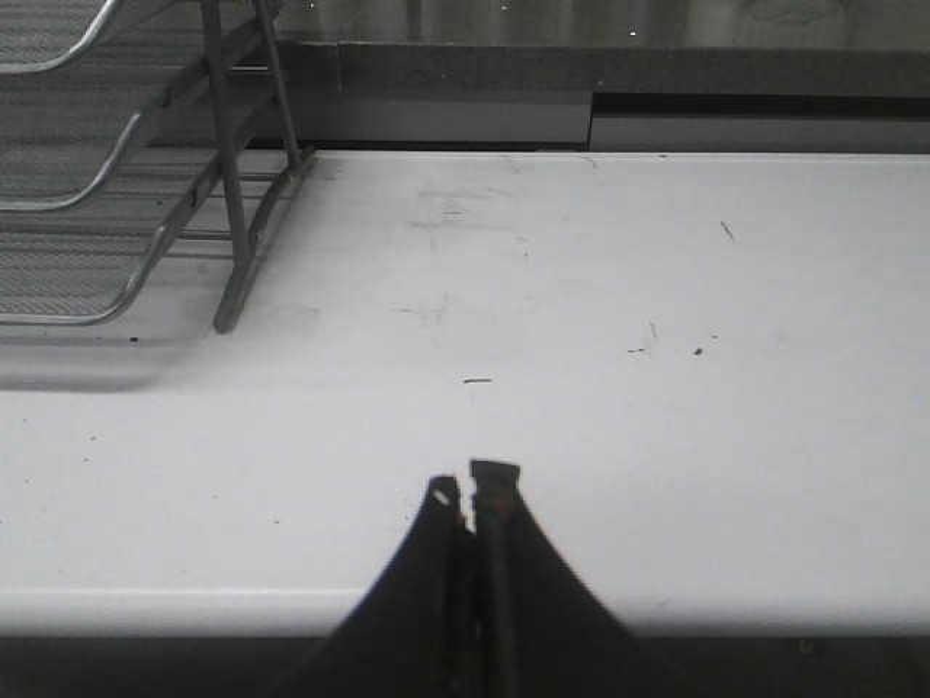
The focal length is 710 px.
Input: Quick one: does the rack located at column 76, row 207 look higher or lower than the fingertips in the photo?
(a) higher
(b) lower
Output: (a)
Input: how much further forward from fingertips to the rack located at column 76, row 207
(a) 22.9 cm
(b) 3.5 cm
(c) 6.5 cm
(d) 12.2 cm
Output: (a)
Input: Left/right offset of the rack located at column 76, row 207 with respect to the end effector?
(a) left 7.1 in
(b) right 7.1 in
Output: (a)
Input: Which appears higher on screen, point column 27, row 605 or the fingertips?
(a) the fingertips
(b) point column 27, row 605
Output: (a)
